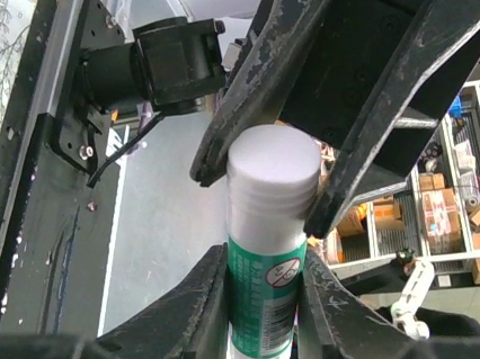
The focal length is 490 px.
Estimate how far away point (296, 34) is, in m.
0.114
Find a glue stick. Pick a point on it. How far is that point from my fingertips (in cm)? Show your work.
Where the fingertips would meet: pixel (262, 256), depth ≈ 14.9 cm
Glue stick: pixel (275, 153), depth ≈ 10.0 cm
Forward = object depth − fingertip depth = 10.0 − 14.9 = -4.9 cm
Right of the fingertips ≈ 0.3 cm
Down from the fingertips ≈ -2.7 cm
Distance = √(forward² + right² + down²) = √((-4.9)² + 0.3² + (-2.7)²) = 5.6 cm
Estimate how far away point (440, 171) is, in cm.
406.4
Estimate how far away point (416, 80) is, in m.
0.112
